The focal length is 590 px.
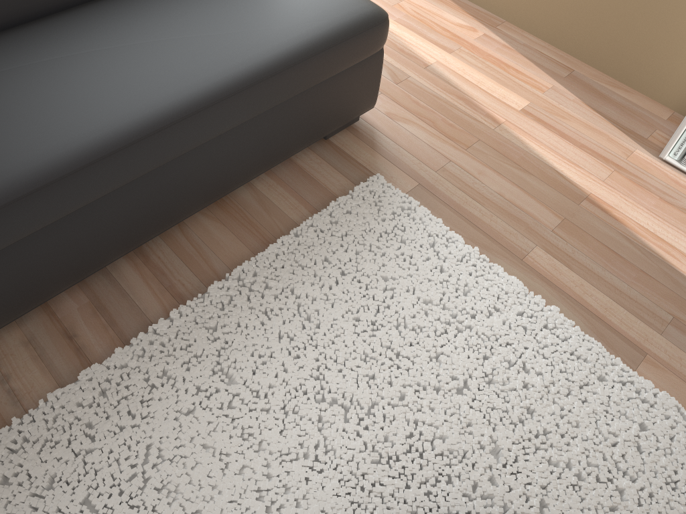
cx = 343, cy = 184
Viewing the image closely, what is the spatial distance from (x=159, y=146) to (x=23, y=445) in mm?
728

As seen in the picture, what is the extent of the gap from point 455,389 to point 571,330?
39 centimetres

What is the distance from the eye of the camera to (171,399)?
1.40 meters

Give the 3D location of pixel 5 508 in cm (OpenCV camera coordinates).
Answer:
(-70, 67, 123)

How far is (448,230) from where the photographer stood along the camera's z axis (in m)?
1.82

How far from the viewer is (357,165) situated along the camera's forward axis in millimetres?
2023

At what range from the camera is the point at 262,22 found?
67.6 inches

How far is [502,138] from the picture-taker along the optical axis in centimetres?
218

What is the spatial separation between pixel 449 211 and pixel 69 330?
1163 mm

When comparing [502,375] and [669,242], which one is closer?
[502,375]

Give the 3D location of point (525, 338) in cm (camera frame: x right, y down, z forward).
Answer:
(49, 42, 158)

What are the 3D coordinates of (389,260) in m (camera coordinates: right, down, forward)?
(0.14, 0.22, 1.73)

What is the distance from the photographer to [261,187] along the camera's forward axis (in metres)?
1.92

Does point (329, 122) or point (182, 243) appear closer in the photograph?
point (182, 243)

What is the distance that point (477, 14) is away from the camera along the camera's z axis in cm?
277

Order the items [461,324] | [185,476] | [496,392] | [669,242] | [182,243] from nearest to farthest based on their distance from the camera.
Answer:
[185,476], [496,392], [461,324], [182,243], [669,242]

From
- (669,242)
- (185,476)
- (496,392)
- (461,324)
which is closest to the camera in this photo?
(185,476)

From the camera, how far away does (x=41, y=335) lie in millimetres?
1515

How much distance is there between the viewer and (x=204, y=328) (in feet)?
5.00

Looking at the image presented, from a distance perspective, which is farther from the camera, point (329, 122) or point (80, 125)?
point (329, 122)

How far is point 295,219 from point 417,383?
0.63 metres

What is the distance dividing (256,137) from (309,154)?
0.33 metres

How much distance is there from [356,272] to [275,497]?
62 cm
